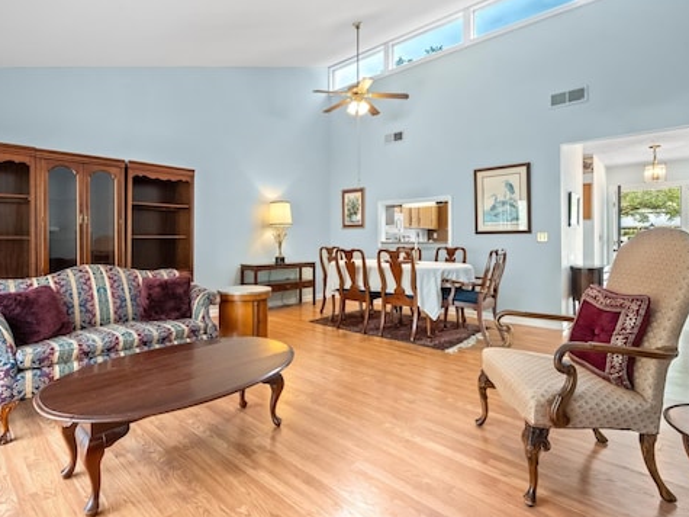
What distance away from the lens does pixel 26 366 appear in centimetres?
240

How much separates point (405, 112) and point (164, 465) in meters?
5.87

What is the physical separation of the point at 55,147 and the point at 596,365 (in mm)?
5129

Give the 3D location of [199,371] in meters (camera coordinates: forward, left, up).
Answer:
(2.15, 0.78, -0.60)

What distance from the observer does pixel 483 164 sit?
5658 mm

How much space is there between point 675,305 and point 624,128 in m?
3.60

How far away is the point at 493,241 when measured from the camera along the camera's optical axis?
5602 millimetres

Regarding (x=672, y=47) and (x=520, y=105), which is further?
(x=520, y=105)

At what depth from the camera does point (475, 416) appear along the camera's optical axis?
264 centimetres

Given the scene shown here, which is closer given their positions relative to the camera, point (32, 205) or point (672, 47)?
point (32, 205)

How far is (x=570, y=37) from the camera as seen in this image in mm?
4911

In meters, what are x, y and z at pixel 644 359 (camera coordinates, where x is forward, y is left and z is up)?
(1.86, -1.32, -0.45)

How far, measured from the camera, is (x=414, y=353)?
401cm

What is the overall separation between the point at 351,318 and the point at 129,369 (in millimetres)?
3653

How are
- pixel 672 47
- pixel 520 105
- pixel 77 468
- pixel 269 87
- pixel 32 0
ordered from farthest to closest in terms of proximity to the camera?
pixel 269 87 > pixel 520 105 > pixel 672 47 > pixel 32 0 > pixel 77 468

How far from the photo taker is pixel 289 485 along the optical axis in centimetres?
185

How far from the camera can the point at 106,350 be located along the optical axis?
108 inches

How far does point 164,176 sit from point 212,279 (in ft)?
5.72

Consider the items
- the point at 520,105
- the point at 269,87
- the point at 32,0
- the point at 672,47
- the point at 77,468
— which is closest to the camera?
the point at 77,468

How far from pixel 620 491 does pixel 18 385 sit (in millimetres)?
3220

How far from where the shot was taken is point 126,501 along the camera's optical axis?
1710mm

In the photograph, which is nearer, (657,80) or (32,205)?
(32,205)

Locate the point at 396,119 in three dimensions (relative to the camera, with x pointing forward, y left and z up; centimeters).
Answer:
(658, -83, 222)
